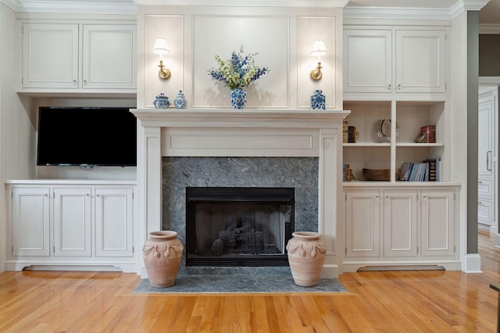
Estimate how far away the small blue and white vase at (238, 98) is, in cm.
340.6
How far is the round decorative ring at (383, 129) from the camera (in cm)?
412.5
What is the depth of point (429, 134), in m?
4.05
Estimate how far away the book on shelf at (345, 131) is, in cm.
392.0
